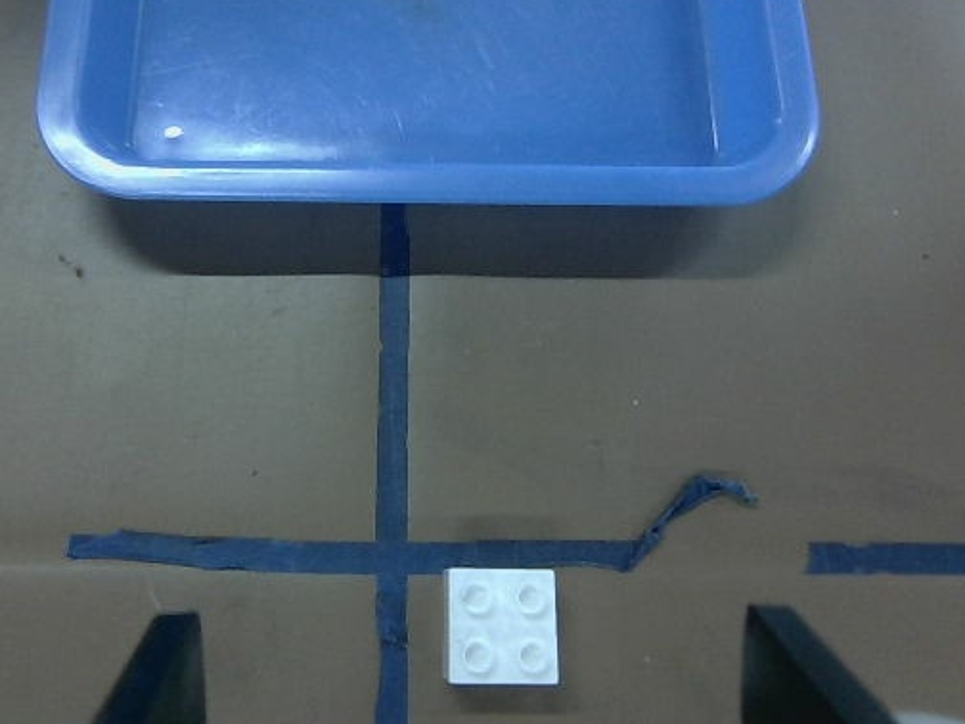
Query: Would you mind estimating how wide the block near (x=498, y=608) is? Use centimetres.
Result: Around 3.2 cm
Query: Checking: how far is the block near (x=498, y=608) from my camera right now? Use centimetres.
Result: Around 26.2 cm
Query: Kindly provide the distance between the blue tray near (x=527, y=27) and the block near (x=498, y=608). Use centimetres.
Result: Around 21.6 cm
